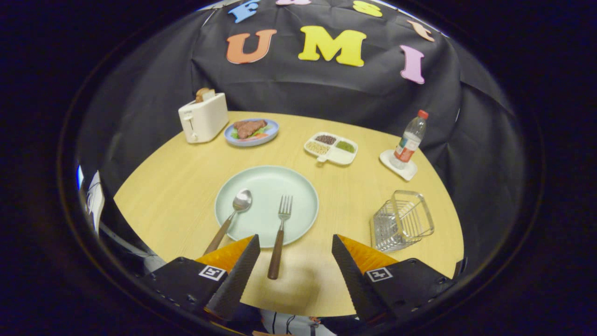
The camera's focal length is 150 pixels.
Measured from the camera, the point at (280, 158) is 43.8 cm away.
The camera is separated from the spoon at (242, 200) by 29.0 cm.
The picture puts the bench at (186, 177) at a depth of 32.9 cm.
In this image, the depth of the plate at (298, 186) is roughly 33.2 cm.
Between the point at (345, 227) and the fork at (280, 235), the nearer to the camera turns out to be the fork at (280, 235).
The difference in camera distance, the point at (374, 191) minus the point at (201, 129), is -8.9 cm.
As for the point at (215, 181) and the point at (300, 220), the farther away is the point at (215, 181).
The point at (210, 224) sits 23.9 cm from the camera.
